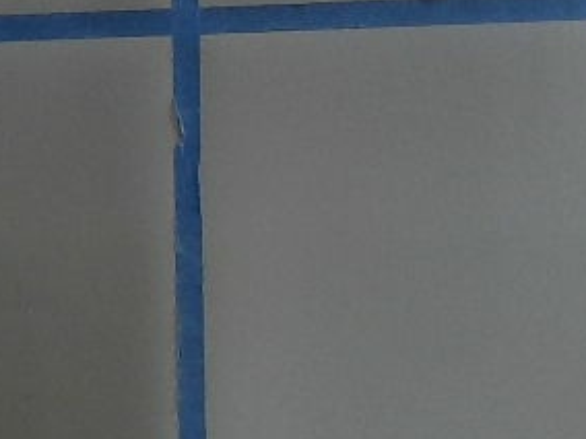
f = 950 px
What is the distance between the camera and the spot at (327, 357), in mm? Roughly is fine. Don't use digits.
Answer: Three hundred fifty-four millimetres
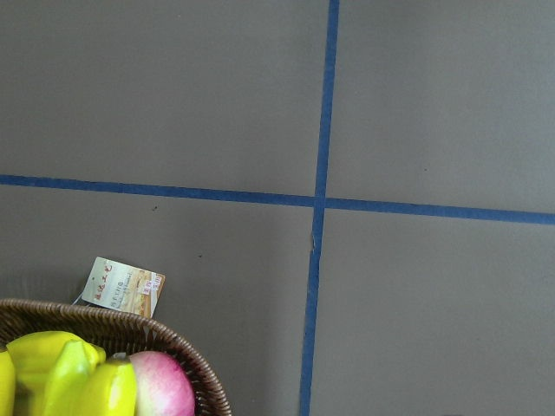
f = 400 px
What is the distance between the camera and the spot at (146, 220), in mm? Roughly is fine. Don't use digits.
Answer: Three hundred ninety-two millimetres
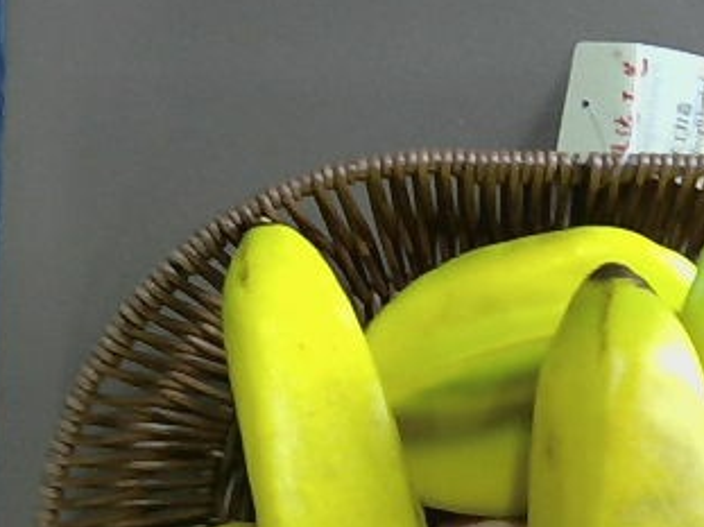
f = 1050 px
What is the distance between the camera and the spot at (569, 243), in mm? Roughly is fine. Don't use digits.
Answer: Two hundred eighty-three millimetres
